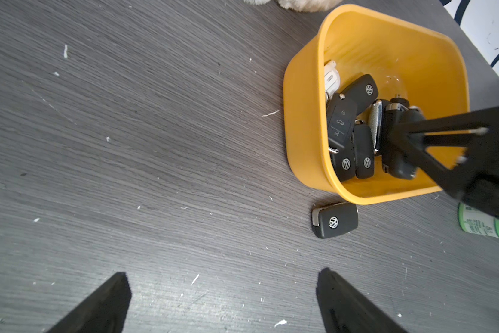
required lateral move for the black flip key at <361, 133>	right
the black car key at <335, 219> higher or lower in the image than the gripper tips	higher
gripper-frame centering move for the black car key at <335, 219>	13 cm right; 6 cm down
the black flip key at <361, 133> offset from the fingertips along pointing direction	18 cm
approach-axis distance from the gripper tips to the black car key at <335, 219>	12 cm
